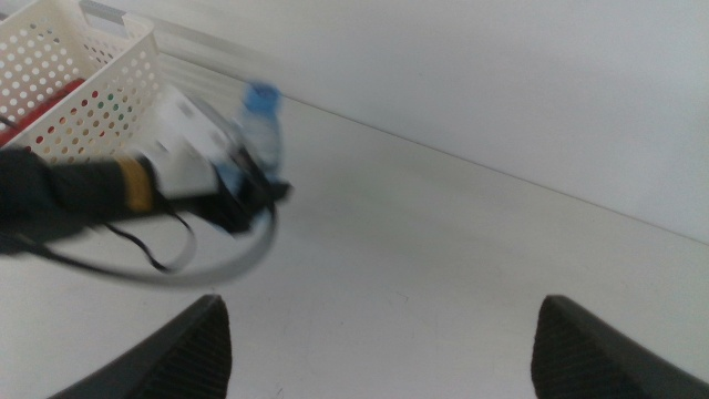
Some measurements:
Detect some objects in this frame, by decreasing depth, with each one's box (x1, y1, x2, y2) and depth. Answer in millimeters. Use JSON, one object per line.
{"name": "white perforated basket", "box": [0, 0, 162, 163], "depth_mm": 656}
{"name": "red object", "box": [0, 79, 85, 147], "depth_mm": 648}

